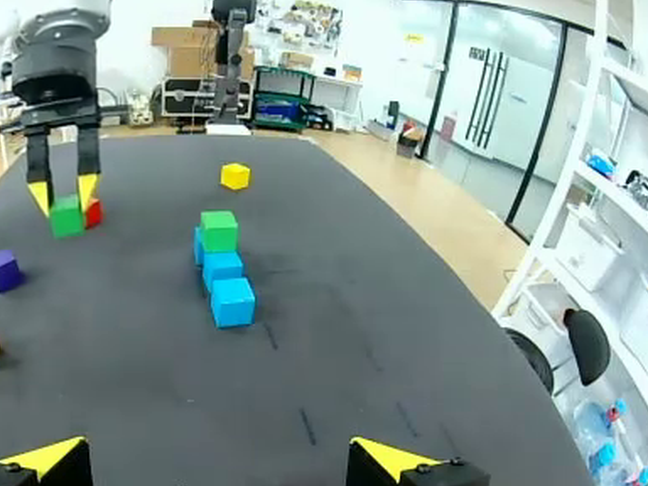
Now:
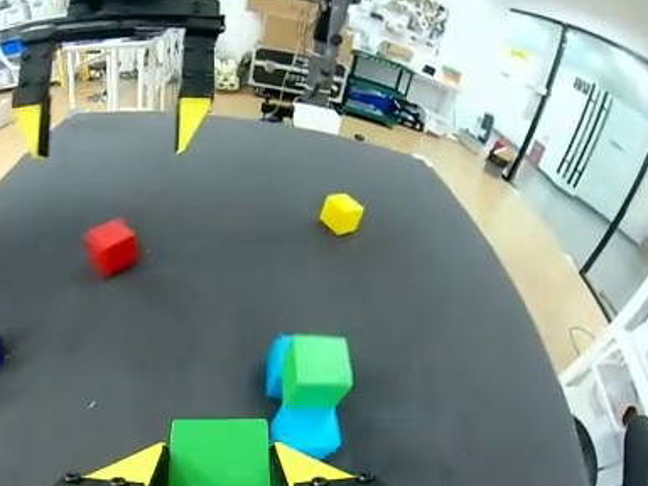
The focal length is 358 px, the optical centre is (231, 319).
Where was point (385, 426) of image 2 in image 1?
[279, 273]
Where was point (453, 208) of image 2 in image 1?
[331, 166]
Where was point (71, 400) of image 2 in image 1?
[74, 287]
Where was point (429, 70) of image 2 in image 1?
[330, 71]
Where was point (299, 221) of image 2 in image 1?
[207, 187]
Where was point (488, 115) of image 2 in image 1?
[393, 102]
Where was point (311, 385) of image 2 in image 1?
[213, 230]
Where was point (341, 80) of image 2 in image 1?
[247, 96]
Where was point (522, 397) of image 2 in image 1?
[394, 259]
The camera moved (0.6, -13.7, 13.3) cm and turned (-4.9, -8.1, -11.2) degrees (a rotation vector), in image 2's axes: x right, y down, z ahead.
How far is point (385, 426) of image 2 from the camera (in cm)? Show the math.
Same point in image 1: (279, 273)
Lens distortion: too large to triangulate
Depth by eye ≈ 22.2 cm
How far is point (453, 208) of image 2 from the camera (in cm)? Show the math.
Same point in image 1: (331, 166)
Lens distortion: too large to triangulate
Depth by eye ≈ 45.8 cm
